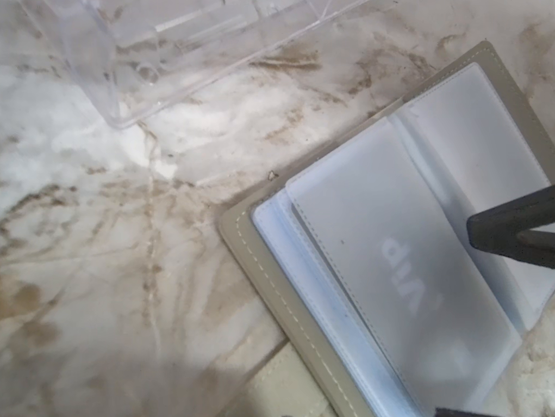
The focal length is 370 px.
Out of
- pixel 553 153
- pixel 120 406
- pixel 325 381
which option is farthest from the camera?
pixel 553 153

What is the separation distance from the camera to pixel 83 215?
0.320 feet

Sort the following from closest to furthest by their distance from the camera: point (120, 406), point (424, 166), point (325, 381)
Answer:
1. point (120, 406)
2. point (325, 381)
3. point (424, 166)

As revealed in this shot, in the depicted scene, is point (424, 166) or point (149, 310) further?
point (424, 166)

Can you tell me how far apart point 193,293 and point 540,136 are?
0.654ft

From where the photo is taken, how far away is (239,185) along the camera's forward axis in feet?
0.398

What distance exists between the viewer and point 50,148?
99 millimetres

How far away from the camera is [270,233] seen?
0.394ft

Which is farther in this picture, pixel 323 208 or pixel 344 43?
pixel 344 43

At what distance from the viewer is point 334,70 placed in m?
0.158

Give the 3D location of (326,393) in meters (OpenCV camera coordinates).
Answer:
(0.015, 0.054, 0.112)

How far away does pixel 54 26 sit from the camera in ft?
0.358

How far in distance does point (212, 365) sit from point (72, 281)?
43mm

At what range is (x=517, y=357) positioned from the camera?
0.155 metres

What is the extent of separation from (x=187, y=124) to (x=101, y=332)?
6.5 cm

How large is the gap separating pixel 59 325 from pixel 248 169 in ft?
0.231

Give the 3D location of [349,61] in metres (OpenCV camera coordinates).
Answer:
(0.030, -0.059, 0.163)

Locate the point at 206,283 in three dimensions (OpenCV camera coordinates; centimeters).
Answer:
(-2.2, 2.1, 10.7)

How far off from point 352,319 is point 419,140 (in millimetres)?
80

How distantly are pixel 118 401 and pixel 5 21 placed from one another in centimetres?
10.4

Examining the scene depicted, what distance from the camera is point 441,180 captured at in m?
0.159

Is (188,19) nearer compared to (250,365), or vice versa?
(250,365)

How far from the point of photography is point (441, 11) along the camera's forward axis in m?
0.207
